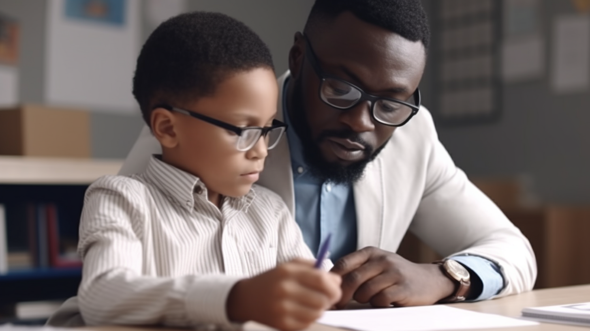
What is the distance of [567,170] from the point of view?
3295 mm

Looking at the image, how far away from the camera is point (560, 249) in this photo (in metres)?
2.93

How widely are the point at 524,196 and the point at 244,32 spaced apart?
2654mm

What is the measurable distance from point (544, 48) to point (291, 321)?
2.98 m

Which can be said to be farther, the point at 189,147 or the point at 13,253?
the point at 13,253

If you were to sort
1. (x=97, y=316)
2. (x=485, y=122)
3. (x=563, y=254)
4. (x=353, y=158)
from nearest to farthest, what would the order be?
(x=97, y=316), (x=353, y=158), (x=563, y=254), (x=485, y=122)

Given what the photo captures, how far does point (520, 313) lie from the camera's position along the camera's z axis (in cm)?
107

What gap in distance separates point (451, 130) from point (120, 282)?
10.8 feet

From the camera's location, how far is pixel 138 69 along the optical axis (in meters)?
1.10

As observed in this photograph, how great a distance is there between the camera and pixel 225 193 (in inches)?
41.2

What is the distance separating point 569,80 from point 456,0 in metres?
0.91

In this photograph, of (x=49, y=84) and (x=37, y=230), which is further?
(x=49, y=84)

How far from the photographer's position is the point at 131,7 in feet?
10.8

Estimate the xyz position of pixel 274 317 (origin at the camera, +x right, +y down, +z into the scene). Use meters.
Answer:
(-0.02, 0.15, 0.73)

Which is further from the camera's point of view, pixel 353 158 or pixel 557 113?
pixel 557 113

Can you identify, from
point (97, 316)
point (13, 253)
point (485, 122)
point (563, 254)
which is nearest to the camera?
point (97, 316)

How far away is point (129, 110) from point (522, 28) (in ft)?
6.18

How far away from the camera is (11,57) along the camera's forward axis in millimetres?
2953

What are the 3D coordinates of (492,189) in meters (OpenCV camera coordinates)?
(0.89, 0.11, 3.32)

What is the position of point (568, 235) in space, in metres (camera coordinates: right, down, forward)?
(1.10, 0.28, 2.96)

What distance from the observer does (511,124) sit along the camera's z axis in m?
3.56

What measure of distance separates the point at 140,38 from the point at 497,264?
7.84ft

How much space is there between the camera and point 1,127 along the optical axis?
242cm
